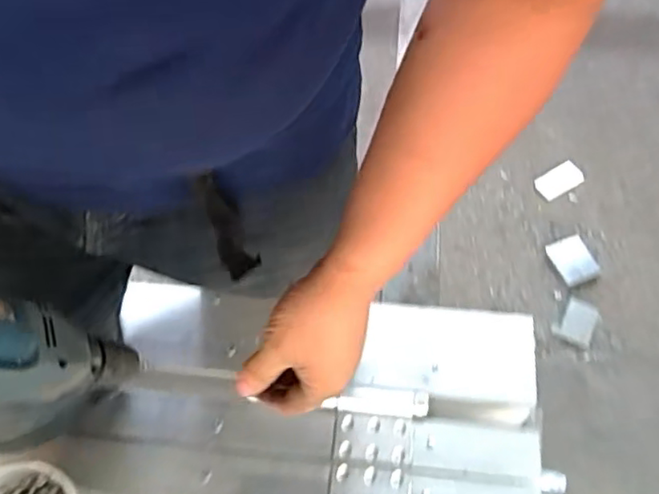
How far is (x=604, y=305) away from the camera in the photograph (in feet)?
4.194

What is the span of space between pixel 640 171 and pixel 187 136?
52.48 inches

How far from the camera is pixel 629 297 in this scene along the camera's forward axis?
1.291 metres

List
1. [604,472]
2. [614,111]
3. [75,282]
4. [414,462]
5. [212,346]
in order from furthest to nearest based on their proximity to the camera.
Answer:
[614,111], [604,472], [212,346], [414,462], [75,282]

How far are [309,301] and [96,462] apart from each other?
38.8 cm

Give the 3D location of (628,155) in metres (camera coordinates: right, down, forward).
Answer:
(0.692, -0.212, 1.453)

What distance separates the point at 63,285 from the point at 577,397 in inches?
39.11

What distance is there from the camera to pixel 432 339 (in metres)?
0.688

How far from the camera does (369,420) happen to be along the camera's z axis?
0.658m

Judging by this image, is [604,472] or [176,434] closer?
[176,434]

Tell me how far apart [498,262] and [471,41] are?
104.1 centimetres

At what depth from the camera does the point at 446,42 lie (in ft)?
1.201

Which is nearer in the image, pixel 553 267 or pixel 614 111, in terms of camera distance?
pixel 553 267

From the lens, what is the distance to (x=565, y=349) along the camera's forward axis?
1224 mm

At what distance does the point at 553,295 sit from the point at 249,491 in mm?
868

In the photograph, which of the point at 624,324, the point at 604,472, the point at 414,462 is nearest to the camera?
the point at 414,462

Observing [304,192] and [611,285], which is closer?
[304,192]

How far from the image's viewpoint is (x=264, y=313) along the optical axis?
2.603 feet

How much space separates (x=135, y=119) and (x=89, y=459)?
477 mm

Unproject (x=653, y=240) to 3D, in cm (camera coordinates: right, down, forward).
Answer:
(68.5, -1.3, 132.8)

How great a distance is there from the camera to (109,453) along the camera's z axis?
68.3 centimetres

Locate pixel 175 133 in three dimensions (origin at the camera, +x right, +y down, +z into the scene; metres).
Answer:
(-0.085, -0.063, 0.347)

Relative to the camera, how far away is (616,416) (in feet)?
3.875
